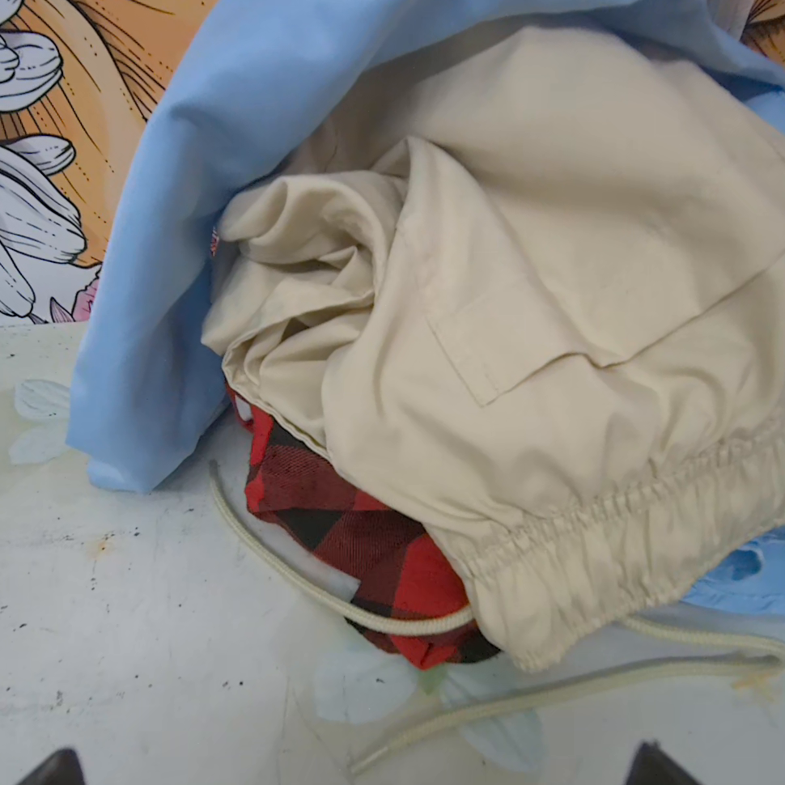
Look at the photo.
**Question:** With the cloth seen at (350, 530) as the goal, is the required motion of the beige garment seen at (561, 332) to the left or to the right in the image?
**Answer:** Left.

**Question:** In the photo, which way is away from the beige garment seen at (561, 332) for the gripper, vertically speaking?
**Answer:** Down.

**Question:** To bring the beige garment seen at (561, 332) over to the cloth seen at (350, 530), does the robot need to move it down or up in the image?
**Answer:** Down.

